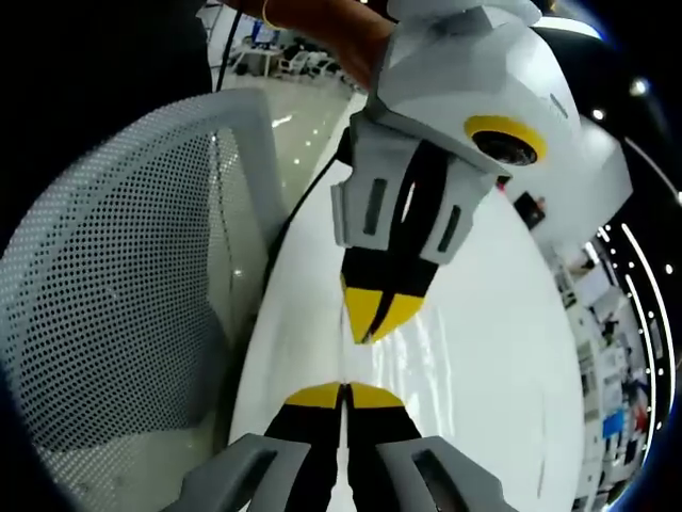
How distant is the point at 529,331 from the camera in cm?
38.5

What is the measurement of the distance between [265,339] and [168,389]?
96 mm

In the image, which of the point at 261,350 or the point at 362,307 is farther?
the point at 261,350

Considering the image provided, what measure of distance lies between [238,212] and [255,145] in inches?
2.77

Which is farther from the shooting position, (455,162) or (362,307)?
(362,307)

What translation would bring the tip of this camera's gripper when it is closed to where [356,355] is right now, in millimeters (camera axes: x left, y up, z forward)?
(-3, -25, 80)

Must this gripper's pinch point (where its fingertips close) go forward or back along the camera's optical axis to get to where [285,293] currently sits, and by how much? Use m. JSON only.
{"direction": "forward", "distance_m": 0.086}

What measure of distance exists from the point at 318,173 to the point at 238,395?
33.6 cm

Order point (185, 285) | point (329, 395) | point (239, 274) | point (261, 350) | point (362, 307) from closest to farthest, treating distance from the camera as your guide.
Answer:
point (329, 395) → point (362, 307) → point (185, 285) → point (261, 350) → point (239, 274)

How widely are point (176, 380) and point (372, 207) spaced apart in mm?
177

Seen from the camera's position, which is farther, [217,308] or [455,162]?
[217,308]

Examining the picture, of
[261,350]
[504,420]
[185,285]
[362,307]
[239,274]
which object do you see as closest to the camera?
[362,307]

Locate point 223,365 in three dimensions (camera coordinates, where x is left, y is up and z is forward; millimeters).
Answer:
(104, -81, 167)

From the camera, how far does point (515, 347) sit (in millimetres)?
327

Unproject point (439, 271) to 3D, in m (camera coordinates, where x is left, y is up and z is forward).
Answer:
(-0.155, 0.002, 0.337)

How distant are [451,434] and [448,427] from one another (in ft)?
0.042

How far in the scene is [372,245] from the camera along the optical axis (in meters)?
0.109

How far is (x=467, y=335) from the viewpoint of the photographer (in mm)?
285

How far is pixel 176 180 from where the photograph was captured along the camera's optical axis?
11.9cm

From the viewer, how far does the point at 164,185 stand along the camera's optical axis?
0.110 metres

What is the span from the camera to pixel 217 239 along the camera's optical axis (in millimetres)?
184

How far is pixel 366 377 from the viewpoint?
19.9 centimetres

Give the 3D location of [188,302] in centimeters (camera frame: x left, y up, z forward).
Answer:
(11.8, -2.3, 14.4)

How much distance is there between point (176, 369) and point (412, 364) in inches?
8.95

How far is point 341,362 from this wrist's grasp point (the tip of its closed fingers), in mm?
76

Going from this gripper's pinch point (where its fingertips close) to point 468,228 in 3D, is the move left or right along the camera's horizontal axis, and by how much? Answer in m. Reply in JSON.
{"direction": "right", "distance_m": 0.058}

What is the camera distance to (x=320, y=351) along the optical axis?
0.644 ft
